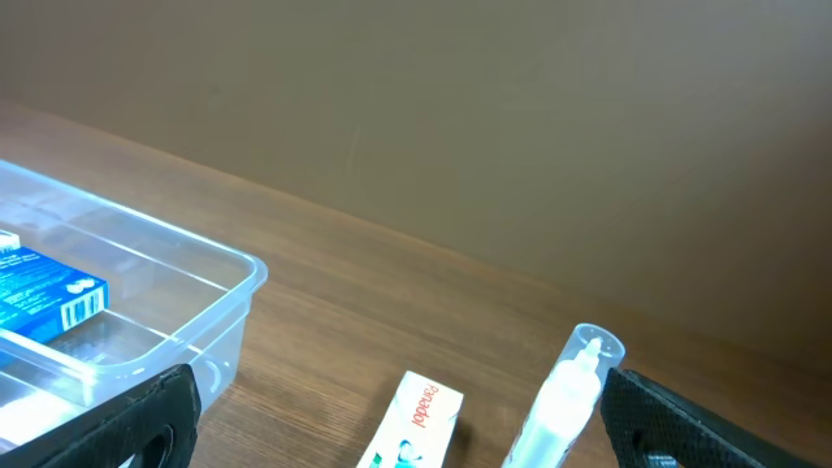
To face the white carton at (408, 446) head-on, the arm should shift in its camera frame down.
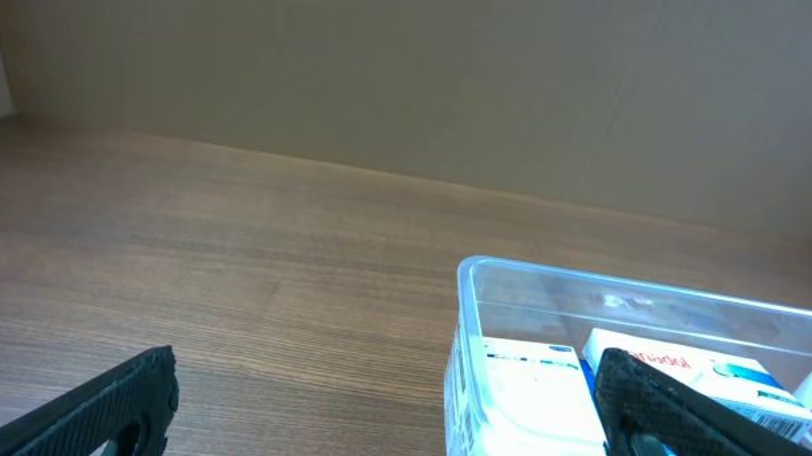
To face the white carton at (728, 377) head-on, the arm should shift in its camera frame down.
